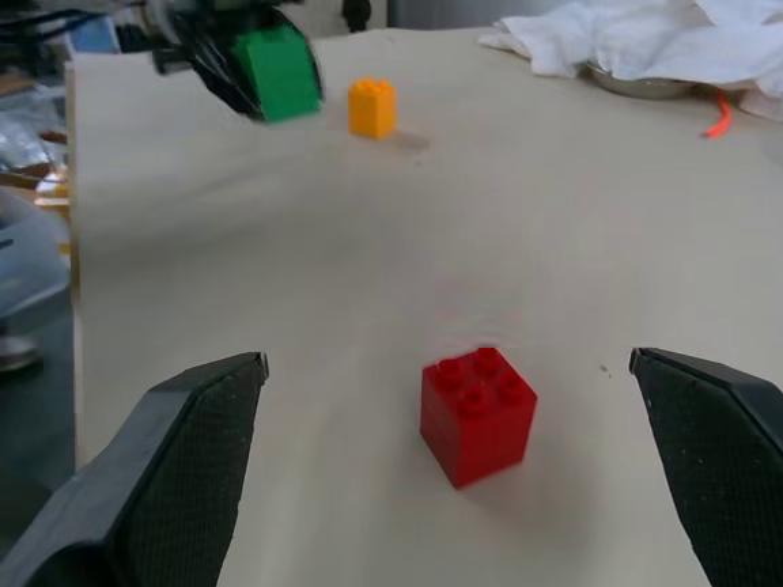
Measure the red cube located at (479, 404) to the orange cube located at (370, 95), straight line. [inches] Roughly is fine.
14 in
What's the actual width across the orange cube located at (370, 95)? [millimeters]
40 mm
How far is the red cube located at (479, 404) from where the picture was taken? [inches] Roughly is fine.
7 in
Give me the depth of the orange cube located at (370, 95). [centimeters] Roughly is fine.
44 cm
